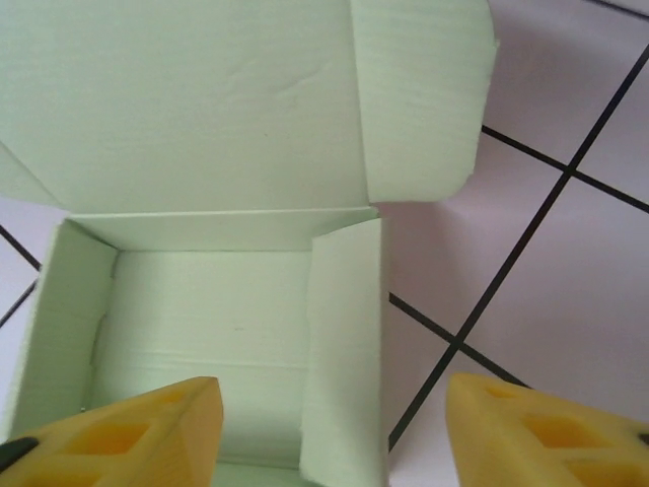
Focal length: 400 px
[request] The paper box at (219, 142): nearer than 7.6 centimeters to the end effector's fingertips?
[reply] No
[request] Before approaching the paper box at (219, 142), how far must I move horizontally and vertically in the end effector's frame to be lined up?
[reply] Left 3.9 centimeters; up 4.3 centimeters
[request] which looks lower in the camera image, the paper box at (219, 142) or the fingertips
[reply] The fingertips
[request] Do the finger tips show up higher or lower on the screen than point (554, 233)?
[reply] Lower
